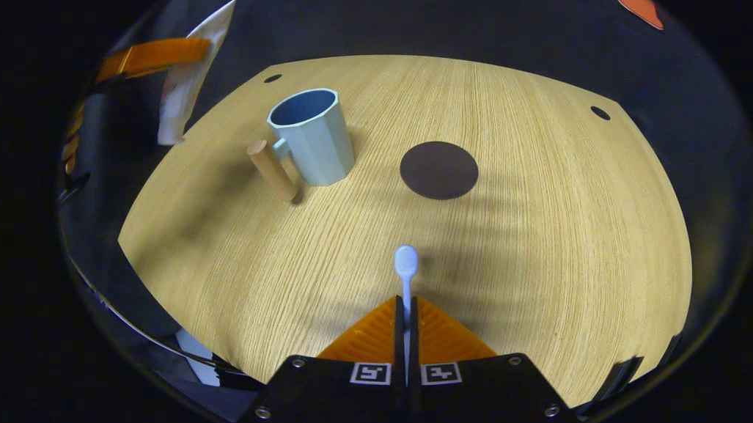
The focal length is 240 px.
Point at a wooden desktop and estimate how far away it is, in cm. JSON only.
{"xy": [554, 223], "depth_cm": 20.8}
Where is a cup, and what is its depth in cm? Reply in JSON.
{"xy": [309, 135], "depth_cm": 18.7}
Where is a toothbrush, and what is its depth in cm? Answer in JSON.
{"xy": [406, 265], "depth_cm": 13.7}
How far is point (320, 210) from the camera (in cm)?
23.4
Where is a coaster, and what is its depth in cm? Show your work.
Pixel: (439, 170)
Edge pixels: (399, 170), (478, 170)
Size in the image = 478 - 399 = 79 px
Physical size ≈ 8.8 cm
Distance = focal length × physical size / size in the image = 240 × 8.8 / 79 = 26.7 cm
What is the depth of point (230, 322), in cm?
16.0
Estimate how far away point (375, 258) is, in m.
0.202
